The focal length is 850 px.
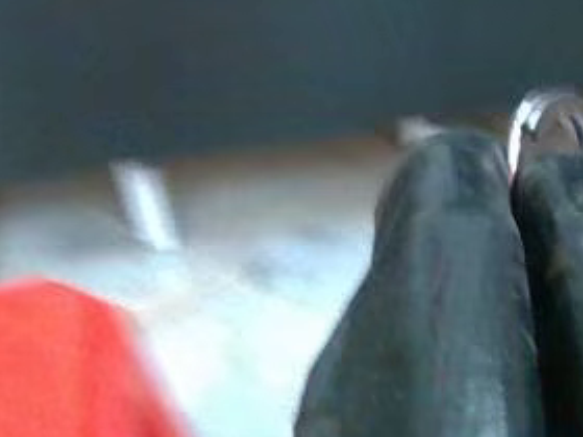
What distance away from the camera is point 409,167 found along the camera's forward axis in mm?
85

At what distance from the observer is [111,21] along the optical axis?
93.4 cm

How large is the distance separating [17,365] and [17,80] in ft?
1.778

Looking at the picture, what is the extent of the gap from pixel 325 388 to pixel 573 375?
18 mm

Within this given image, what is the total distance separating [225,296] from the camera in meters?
1.105

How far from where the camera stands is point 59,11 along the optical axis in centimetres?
92.2

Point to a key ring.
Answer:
(548, 119)

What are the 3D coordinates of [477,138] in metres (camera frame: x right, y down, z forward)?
(0.019, -0.008, 0.085)

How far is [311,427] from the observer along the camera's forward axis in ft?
0.207

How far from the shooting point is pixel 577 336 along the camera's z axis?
6.2 cm

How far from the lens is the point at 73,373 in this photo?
496 mm

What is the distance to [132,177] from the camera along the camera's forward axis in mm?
1160

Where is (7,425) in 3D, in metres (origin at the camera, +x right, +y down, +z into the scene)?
(-0.142, 0.104, 0.475)

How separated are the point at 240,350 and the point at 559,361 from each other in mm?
985
